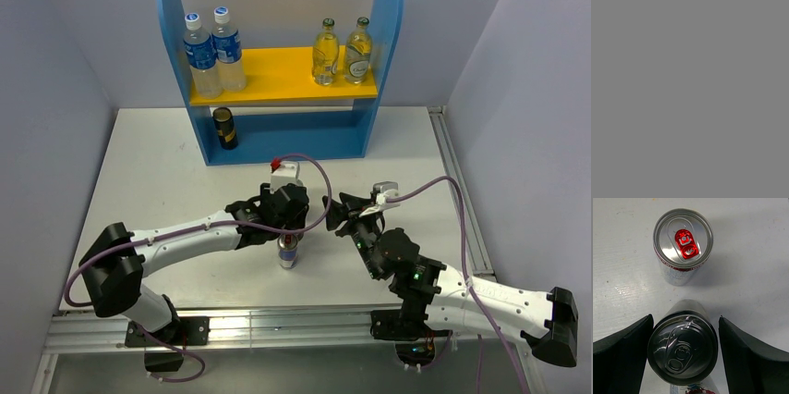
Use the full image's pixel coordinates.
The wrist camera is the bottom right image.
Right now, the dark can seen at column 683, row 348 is 3.4 cm from the gripper tips.
